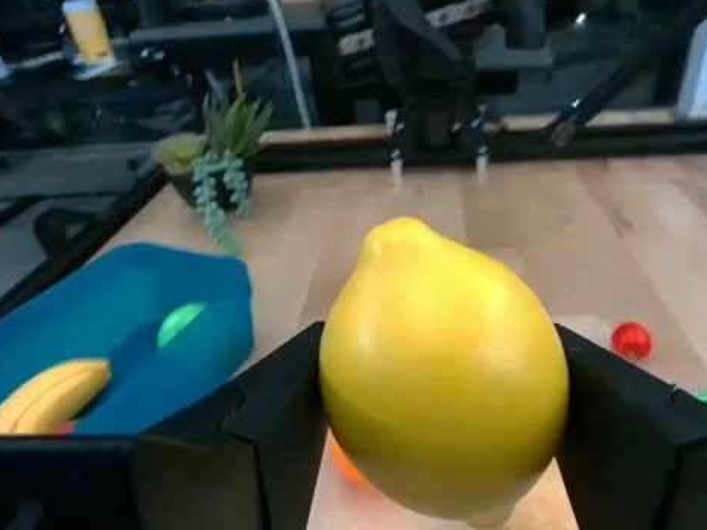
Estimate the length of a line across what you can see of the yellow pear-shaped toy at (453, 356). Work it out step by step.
Actual size ≈ 3.9 cm
Edge pixels: (386, 492), (500, 264)
Size in pixels = √((500 - 386)² + (492 - 264)²) = 255 px
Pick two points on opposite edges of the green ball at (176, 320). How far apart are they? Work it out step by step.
Actual size ≈ 3.3 cm
Edge pixels: (158, 337), (196, 303)
Size in pixels = √((196 - 158)² + (337 - 303)²) = 51 px
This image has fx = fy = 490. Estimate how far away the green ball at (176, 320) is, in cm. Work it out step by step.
Depth = focal length × actual size / size in pixels = 490 × 3.3 / 51 = 31.7 cm
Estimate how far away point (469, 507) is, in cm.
7.4
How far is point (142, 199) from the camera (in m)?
0.596
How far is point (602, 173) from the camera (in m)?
0.575
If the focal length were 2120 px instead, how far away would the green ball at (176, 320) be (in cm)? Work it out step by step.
Depth = focal length × actual size / size in pixels = 2120 × 3.3 / 51 = 137.2 cm
